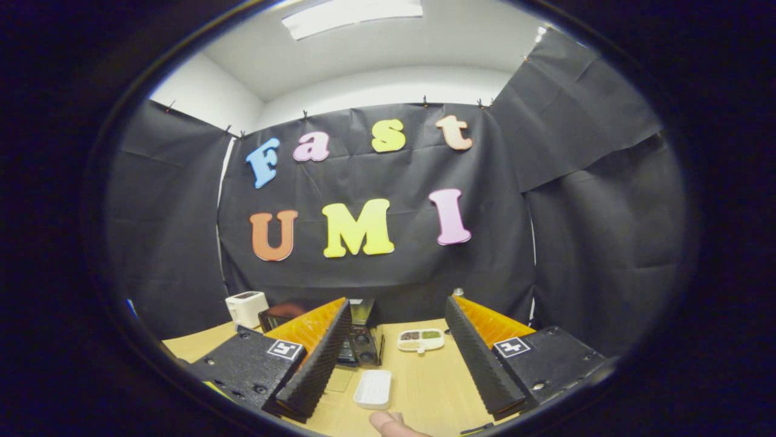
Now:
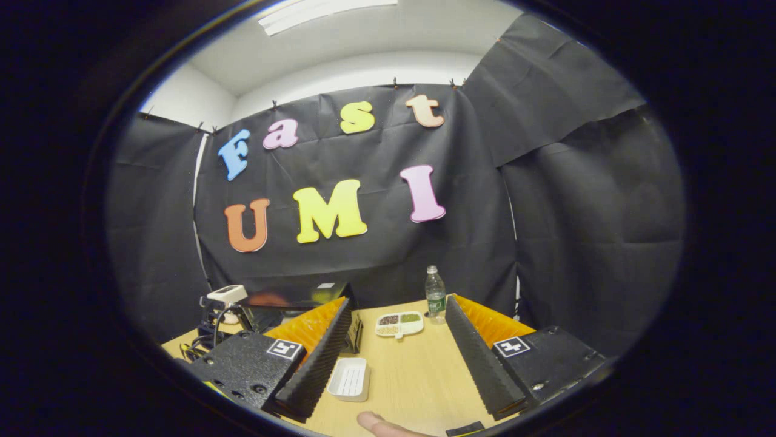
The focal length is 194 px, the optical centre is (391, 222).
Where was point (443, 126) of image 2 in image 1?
[471, 149]
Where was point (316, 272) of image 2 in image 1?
[340, 286]
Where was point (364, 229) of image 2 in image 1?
[390, 248]
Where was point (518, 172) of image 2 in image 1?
[542, 199]
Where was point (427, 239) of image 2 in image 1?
[452, 261]
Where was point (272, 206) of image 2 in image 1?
[300, 218]
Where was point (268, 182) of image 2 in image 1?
[297, 195]
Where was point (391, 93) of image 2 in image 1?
[422, 112]
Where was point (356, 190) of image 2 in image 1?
[385, 210]
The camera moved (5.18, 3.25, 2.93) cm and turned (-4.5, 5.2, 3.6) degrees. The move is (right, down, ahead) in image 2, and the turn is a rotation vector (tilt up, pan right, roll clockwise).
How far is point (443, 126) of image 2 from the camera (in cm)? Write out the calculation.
Match in image 1: (471, 149)
Lens distortion: too large to triangulate
Estimated depth ≈ 95.9 cm
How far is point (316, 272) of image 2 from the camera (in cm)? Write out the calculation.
Match in image 1: (340, 286)
Lens distortion: too large to triangulate
Estimated depth ≈ 88.3 cm
